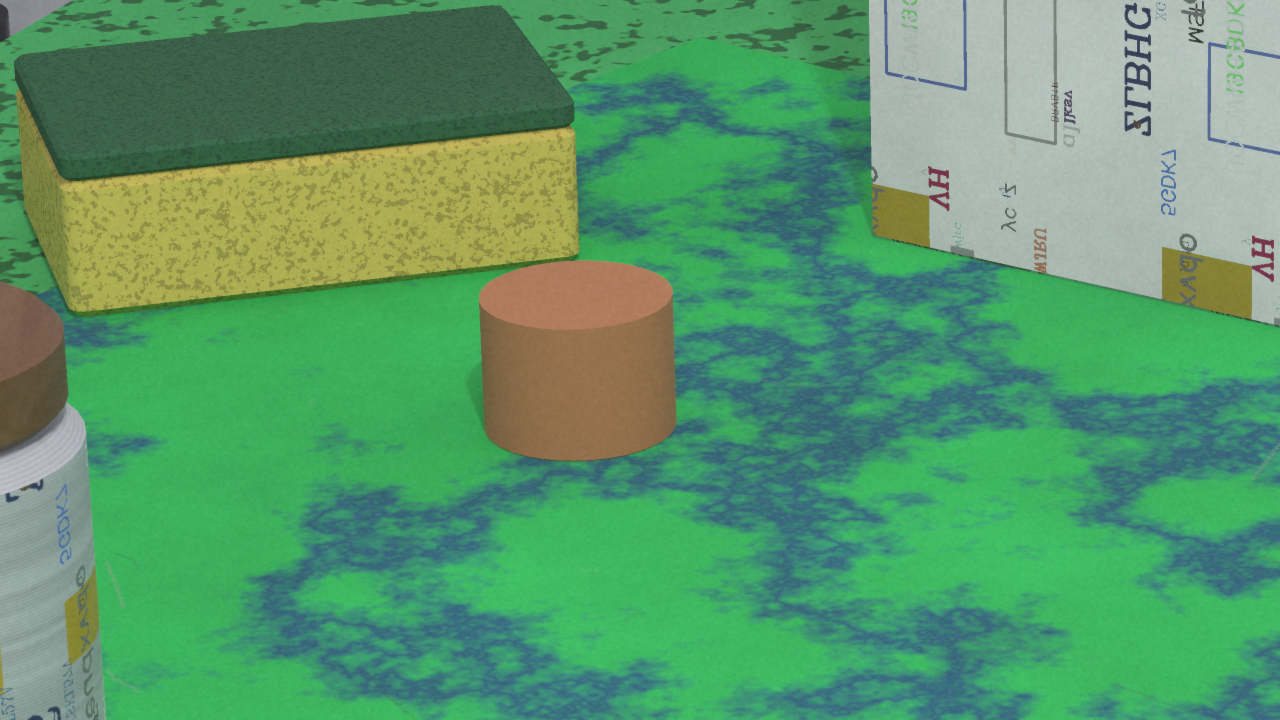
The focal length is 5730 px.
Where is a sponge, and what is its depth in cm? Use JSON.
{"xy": [295, 159], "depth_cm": 120.7}
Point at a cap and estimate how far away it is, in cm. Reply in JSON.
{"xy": [578, 360], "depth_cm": 111.8}
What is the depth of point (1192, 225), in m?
1.19
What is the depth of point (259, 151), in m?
1.20
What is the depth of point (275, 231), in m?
1.21
